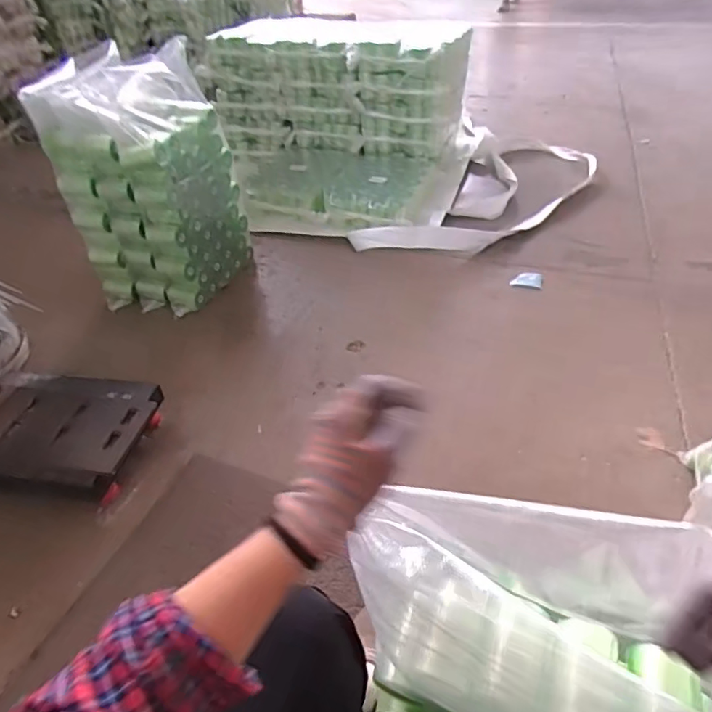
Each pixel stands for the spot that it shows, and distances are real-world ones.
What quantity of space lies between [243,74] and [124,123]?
1.320 metres

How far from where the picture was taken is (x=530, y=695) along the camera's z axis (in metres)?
0.511

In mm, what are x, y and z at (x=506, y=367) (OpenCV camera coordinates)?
(444, 34, 1556)

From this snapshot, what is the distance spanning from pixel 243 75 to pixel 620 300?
1.908 metres

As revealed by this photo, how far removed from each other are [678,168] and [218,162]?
2.084 metres

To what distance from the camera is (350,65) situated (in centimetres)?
215.9

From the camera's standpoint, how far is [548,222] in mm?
2057

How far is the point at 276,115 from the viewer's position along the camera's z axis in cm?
252.5

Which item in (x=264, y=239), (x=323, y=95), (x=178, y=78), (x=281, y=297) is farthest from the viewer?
(x=323, y=95)

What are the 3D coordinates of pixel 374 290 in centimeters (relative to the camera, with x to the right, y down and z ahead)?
(6.0, -21.7, 174.9)

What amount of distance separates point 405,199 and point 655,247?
3.038 feet

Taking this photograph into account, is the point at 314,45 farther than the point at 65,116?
Yes

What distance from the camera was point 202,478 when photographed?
1.205m

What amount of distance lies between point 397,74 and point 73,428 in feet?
6.070

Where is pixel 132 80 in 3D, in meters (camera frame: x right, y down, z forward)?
(-0.567, -0.700, 1.342)

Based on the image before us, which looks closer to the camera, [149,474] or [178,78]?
[149,474]

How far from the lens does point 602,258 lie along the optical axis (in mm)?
1866

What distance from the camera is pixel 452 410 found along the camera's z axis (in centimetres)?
133.9

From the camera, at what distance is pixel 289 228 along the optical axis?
7.197ft

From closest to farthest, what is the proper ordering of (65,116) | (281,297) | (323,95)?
(65,116)
(281,297)
(323,95)

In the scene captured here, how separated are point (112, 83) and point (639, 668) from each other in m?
1.524

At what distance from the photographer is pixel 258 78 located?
241.0 cm

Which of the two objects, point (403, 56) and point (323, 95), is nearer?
point (403, 56)
